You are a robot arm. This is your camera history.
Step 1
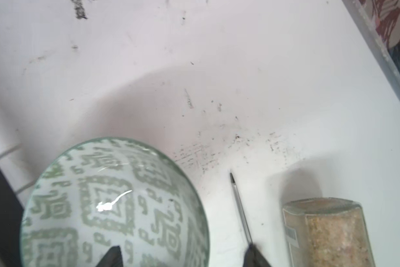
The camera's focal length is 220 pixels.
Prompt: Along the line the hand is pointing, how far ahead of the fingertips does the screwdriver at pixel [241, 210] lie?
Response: roughly 9.4 cm

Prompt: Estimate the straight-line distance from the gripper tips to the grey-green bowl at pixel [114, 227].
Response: roughly 10.2 cm

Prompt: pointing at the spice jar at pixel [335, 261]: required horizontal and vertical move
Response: right 11.5 cm, then down 6.8 cm

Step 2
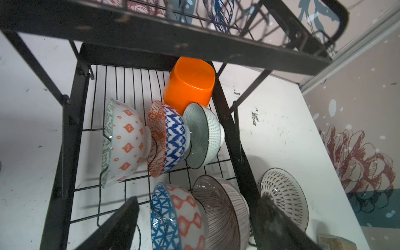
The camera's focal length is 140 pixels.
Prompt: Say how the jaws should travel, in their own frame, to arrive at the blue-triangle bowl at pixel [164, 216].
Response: left 3.6 cm, then down 6.8 cm, then forward 3.4 cm

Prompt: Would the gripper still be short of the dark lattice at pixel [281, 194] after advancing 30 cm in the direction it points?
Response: no

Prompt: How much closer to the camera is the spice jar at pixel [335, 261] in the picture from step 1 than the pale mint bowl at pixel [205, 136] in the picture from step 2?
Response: 6.1 cm

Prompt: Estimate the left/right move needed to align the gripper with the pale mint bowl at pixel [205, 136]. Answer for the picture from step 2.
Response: right 1.3 cm

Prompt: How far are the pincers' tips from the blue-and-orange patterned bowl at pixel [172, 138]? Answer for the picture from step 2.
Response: roughly 10.7 cm

